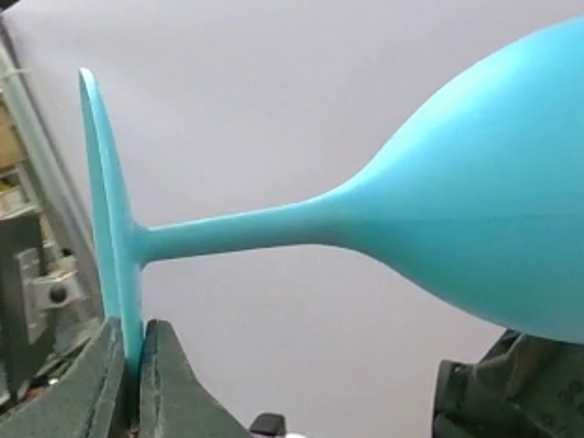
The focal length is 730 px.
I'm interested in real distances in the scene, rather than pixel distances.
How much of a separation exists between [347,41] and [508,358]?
0.455m

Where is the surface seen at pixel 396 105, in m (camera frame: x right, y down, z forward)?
(0.101, -0.113, 0.758)

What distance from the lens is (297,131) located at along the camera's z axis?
31.31 inches

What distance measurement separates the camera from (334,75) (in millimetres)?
768

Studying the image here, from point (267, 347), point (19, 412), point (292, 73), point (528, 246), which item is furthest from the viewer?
point (267, 347)

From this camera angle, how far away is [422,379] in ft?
2.717

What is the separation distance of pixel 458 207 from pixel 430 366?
713 mm

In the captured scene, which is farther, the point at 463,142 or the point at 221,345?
the point at 221,345

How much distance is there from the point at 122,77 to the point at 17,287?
0.285 m

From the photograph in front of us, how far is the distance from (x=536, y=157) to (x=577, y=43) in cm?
2.5

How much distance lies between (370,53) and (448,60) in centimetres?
7.5

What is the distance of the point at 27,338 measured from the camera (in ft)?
2.803

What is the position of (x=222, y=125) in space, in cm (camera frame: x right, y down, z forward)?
(-7.9, -10.5, 81.9)

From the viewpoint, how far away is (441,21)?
72.5cm

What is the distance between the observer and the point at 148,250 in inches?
5.72

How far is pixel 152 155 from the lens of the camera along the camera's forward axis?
858mm

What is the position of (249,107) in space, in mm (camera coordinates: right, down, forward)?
(-49, -123, 805)

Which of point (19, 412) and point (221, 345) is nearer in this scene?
point (19, 412)

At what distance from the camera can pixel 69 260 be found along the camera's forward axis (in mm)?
961

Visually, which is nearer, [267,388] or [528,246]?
[528,246]

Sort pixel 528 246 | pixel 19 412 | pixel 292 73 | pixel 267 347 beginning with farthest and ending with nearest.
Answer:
1. pixel 267 347
2. pixel 292 73
3. pixel 528 246
4. pixel 19 412

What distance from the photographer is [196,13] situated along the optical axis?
796mm
